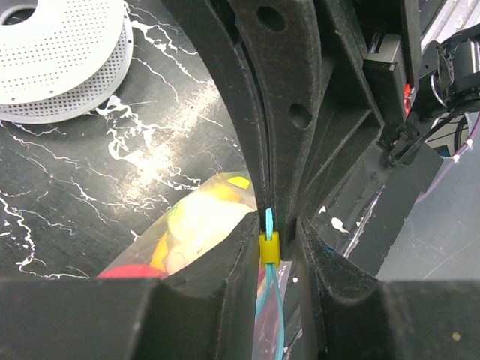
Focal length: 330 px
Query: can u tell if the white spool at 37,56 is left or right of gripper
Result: left
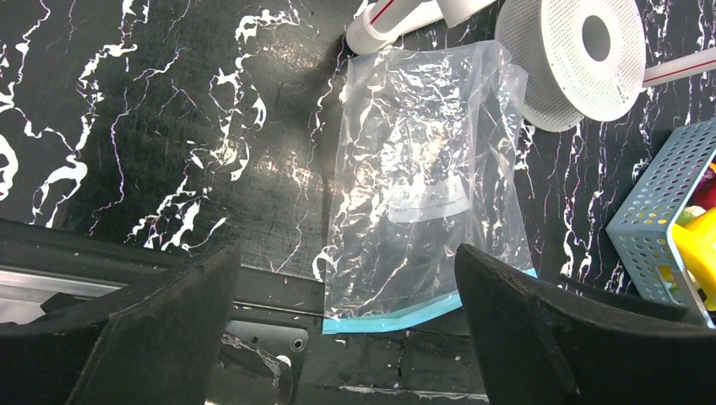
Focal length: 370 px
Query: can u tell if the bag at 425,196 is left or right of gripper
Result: right
